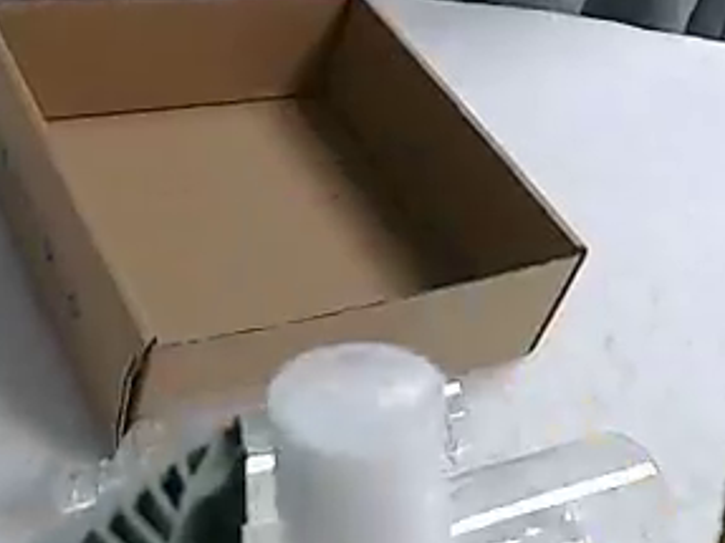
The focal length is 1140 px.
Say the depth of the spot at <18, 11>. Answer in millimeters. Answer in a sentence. From the viewpoint of this photo, the spot at <18, 11> is 364 millimeters away.
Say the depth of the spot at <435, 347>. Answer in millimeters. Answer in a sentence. From the viewpoint of this photo, the spot at <435, 347> is 349 millimeters away.
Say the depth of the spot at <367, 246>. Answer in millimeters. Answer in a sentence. From the viewpoint of this photo, the spot at <367, 246> is 401 millimeters away.
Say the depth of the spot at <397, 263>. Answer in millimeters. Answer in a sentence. From the viewpoint of this photo, the spot at <397, 263> is 397 millimeters away.
